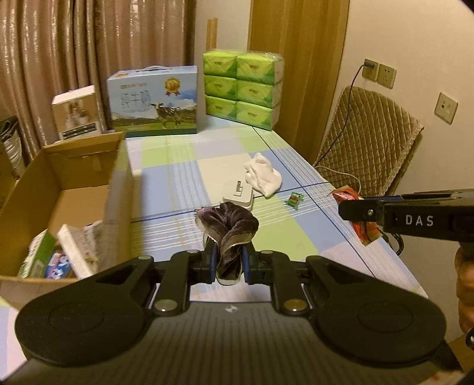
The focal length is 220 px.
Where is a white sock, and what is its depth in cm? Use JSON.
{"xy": [264, 175], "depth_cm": 48.4}
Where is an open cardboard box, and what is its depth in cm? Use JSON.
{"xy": [71, 189], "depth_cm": 44.2}
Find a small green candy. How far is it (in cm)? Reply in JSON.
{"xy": [293, 200], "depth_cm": 46.4}
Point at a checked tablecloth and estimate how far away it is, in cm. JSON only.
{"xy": [178, 177], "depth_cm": 51.5}
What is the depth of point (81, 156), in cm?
40.5
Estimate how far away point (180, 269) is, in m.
0.08
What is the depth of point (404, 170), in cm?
68.8
